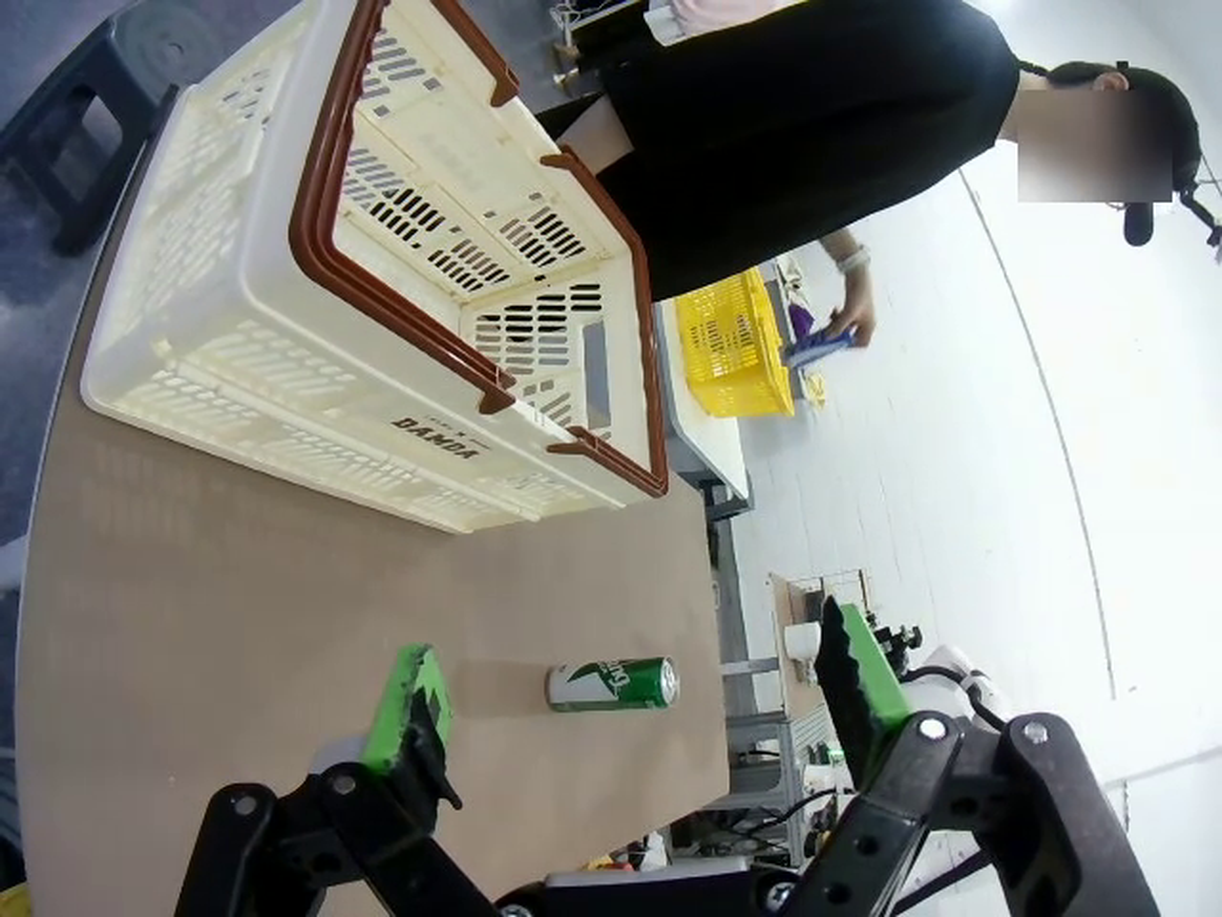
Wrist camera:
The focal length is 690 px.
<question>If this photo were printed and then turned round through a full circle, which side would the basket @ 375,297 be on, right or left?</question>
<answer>left</answer>
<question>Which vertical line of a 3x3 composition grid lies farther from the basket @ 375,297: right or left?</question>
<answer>right</answer>
